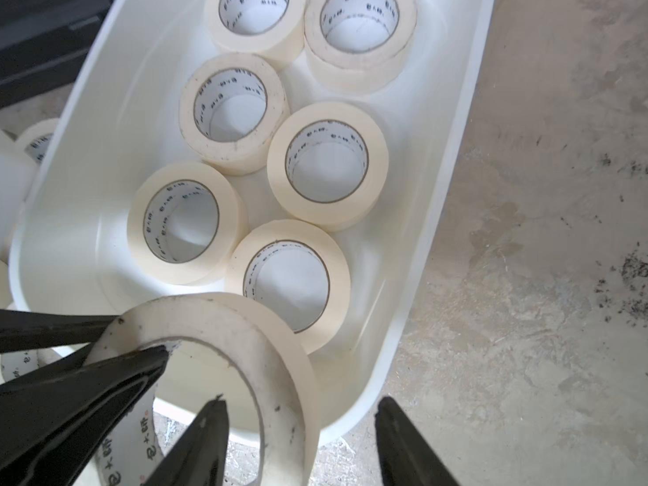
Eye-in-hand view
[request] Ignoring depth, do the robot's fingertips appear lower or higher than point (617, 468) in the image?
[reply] higher
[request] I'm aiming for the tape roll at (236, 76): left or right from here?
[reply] left
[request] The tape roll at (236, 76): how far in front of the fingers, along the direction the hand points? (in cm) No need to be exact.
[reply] ~31 centimeters
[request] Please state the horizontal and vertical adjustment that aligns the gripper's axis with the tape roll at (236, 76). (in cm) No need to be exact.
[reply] 7 centimeters left, 10 centimeters up
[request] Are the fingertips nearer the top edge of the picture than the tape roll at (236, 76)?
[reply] no
